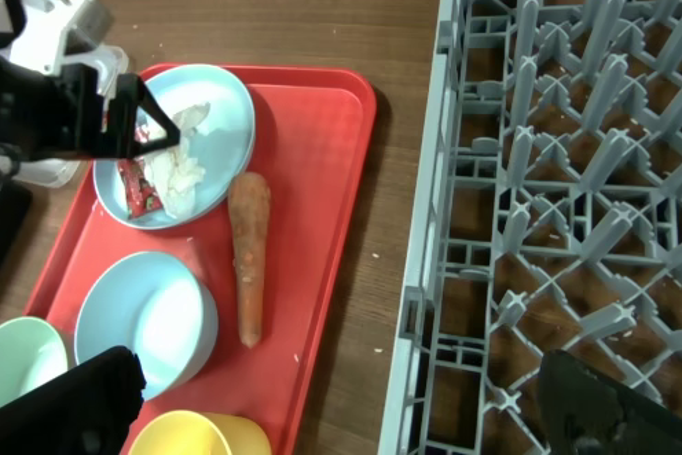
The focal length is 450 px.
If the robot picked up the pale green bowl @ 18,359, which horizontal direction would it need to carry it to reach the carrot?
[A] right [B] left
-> A
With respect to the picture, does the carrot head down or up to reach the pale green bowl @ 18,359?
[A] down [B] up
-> A
